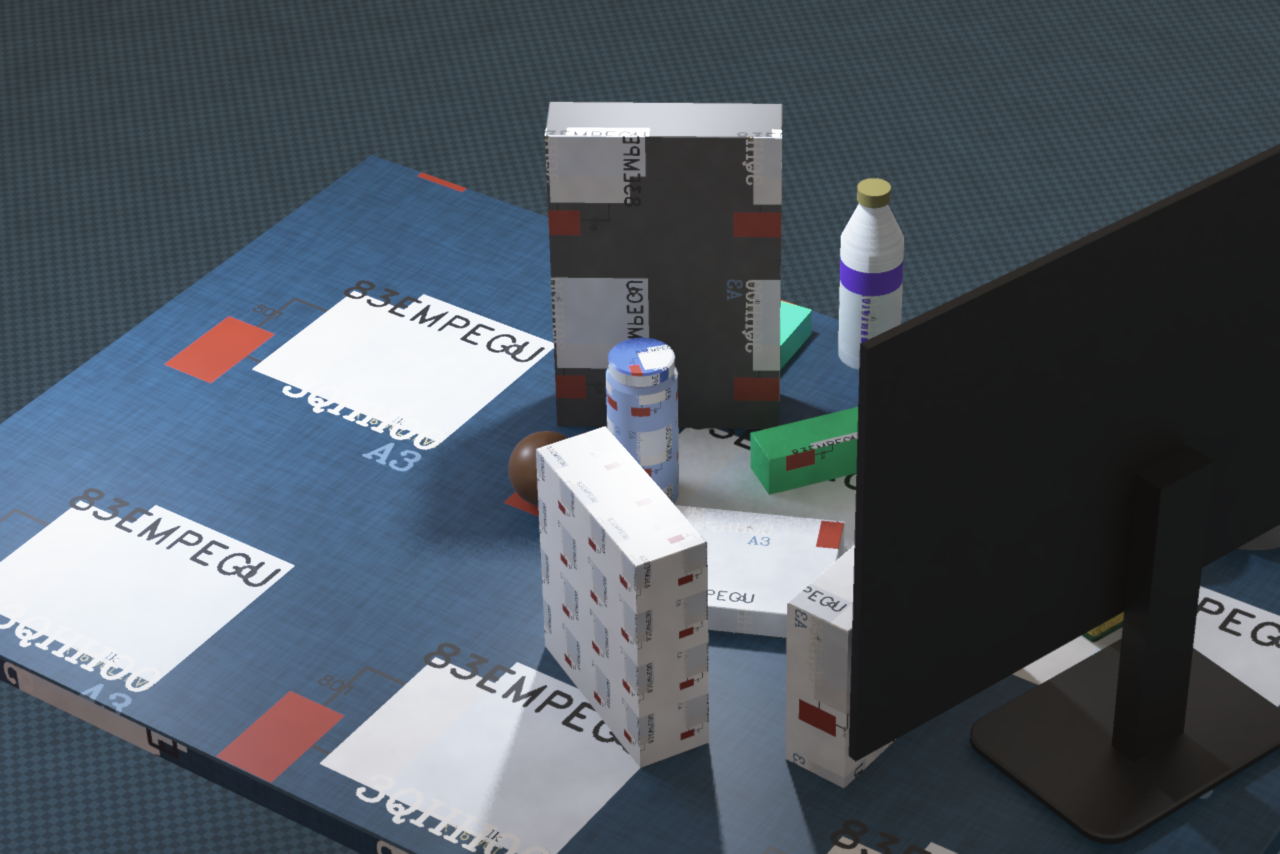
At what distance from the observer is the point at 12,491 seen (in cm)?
282.6

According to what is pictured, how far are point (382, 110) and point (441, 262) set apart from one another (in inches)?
66.09

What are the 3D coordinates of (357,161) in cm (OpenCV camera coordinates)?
(-41.1, -38.6, 463.3)

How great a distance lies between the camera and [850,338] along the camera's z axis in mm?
2936

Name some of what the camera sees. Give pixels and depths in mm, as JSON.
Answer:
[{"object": "bottle", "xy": [869, 271], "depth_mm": 2884}, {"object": "box", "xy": [624, 595], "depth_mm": 2437}]

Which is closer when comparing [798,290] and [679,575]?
[679,575]

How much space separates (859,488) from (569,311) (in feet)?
2.29

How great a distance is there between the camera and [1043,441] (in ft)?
7.43

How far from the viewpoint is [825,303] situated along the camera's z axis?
169.92 inches

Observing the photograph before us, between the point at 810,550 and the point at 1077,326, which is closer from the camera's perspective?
the point at 1077,326

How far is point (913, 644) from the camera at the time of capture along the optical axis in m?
2.28

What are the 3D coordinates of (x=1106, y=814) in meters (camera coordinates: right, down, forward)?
(0.359, 0.299, 2.454)

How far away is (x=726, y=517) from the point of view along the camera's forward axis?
8.970ft

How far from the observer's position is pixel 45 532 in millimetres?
2777

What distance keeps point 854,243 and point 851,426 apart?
6.99 inches

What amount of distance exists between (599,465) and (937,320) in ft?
1.49

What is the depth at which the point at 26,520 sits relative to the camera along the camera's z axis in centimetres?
279.1

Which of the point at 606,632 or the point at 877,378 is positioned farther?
the point at 606,632
